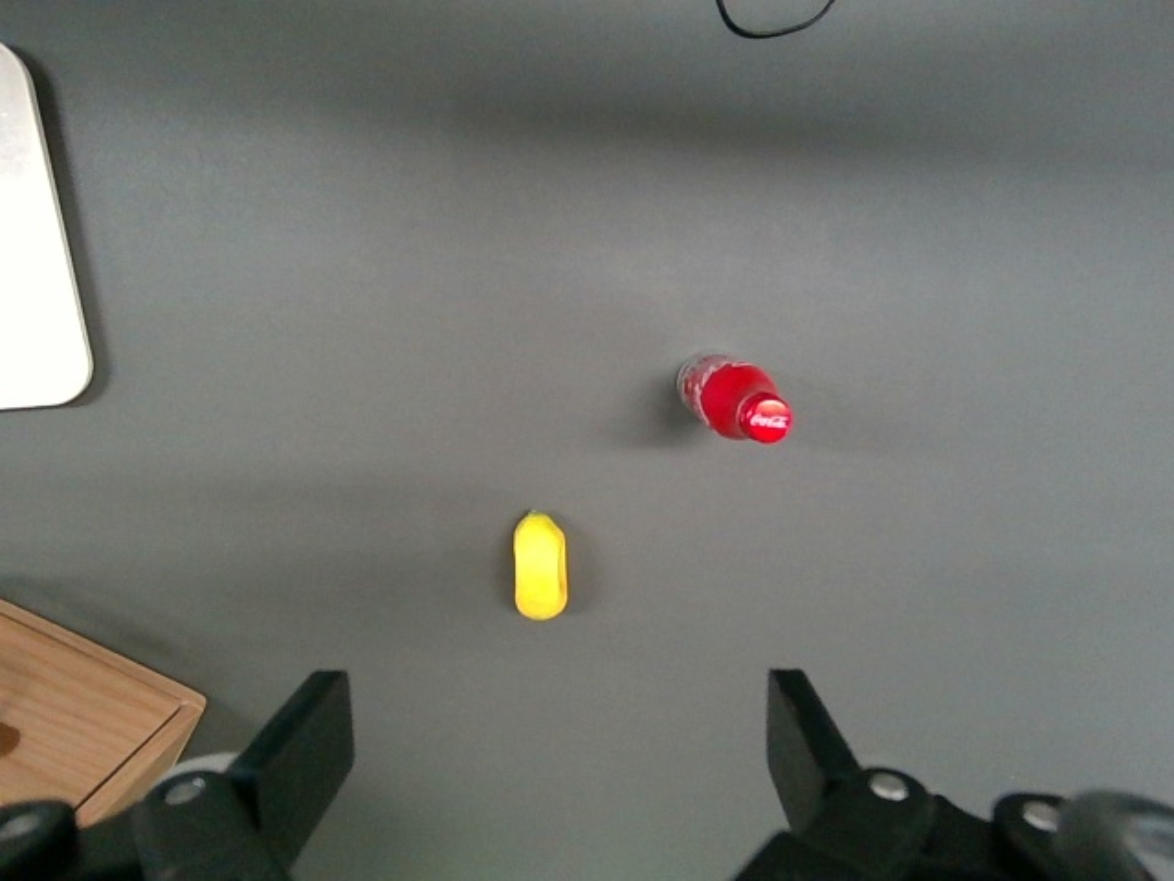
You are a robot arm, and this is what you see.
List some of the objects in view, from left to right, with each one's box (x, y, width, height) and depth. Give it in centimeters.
- yellow plastic object: [514, 512, 55, 108], 58.3 cm
- red Coca-Cola bottle: [677, 354, 115, 90], 47.0 cm

